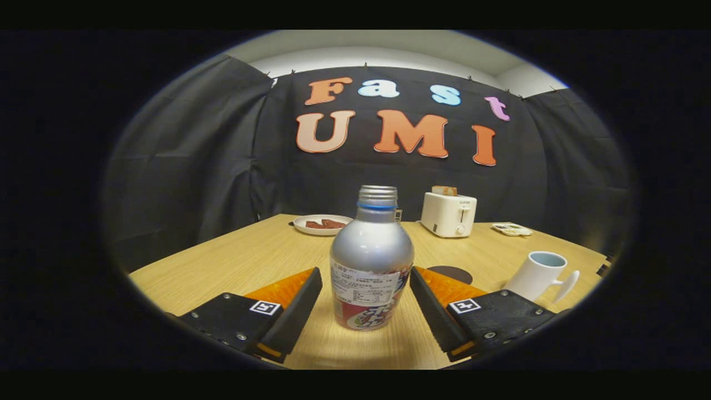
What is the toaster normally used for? Browning slices of bread
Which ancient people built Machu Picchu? The Inca
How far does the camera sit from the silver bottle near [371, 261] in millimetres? 117 mm
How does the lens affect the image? It gives a round, fisheye view with dark edges.
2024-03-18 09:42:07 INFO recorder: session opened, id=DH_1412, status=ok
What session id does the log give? The session id in the log is DH_1412.
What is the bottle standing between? The two gripper fingers
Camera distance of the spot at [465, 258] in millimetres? 371 mm
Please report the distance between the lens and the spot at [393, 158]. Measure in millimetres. 828 mm
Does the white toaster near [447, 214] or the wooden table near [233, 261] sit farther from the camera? the white toaster
